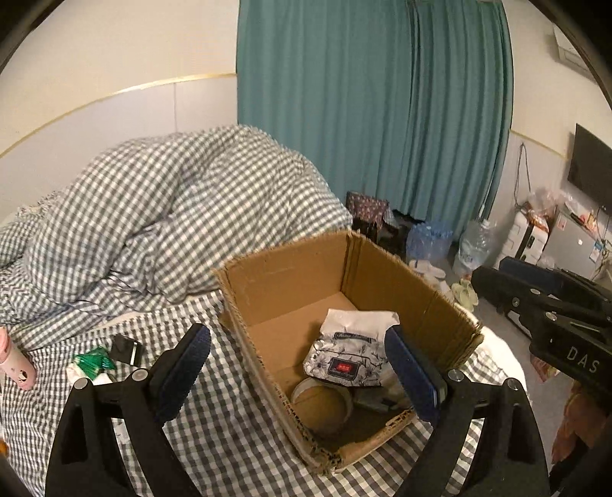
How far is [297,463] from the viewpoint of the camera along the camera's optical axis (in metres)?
0.212

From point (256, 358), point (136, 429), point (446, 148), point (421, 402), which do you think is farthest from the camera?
point (446, 148)

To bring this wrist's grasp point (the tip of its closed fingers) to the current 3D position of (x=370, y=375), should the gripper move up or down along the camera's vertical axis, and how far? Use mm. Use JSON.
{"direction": "down", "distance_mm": 101}

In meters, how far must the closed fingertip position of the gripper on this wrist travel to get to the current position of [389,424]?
0.117

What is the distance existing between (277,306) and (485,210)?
1.893m

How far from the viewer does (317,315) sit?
1.380 ft

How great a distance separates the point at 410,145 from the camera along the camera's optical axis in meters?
1.815

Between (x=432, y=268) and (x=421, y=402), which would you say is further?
(x=432, y=268)

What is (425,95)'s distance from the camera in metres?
1.466

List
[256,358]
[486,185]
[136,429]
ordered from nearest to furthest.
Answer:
[136,429] → [256,358] → [486,185]

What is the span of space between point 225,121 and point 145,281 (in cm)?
102.3

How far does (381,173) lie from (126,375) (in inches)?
85.01

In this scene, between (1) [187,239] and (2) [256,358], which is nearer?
(2) [256,358]

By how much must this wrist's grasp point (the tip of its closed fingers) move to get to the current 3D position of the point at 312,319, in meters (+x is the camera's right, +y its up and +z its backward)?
(0.029, -0.068, -0.285)

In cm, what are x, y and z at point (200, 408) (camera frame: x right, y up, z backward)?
(-14.2, -21.5, -27.8)

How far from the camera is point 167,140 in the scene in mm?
390

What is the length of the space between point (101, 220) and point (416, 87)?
2356 millimetres

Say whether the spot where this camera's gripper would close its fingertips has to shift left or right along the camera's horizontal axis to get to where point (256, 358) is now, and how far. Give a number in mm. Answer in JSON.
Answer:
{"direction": "left", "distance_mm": 39}

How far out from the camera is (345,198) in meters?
1.927

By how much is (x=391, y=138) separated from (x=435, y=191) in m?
0.621

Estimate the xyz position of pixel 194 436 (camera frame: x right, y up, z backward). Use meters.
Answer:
(-0.141, -0.242, -0.238)

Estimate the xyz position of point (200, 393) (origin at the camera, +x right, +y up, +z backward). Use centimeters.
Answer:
(-14.7, -20.0, -29.9)

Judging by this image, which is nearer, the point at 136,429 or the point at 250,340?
the point at 136,429

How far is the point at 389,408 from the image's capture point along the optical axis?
25.6 cm

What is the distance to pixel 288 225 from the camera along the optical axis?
1.679 ft

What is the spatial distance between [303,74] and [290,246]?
1369 mm

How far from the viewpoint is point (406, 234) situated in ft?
6.147
